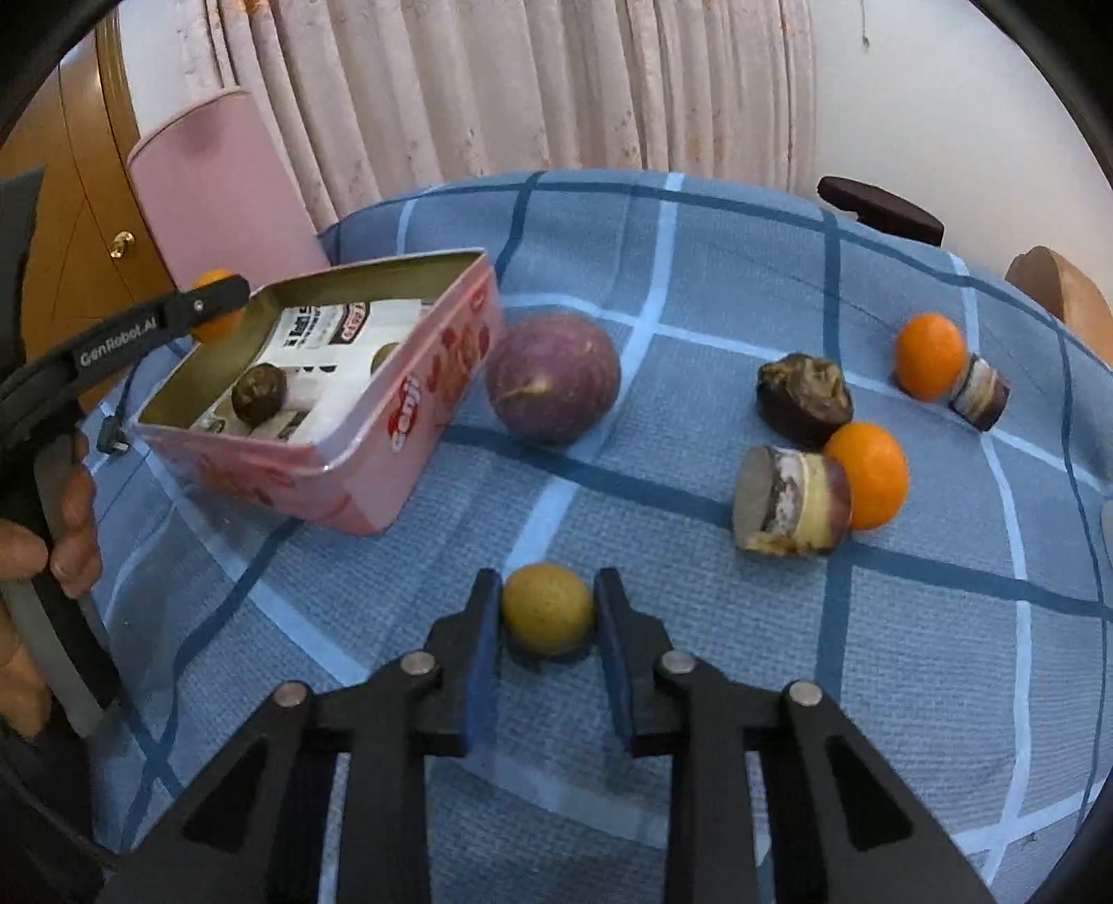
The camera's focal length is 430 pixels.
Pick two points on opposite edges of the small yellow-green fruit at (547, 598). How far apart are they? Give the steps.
Real span ≈ 2.6 cm
Opposite edges: (547, 562), (547, 656)
Span in the image = 656 - 562 = 94 px
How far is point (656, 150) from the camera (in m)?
1.035
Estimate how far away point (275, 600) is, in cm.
13.8
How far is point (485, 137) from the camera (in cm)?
84.6
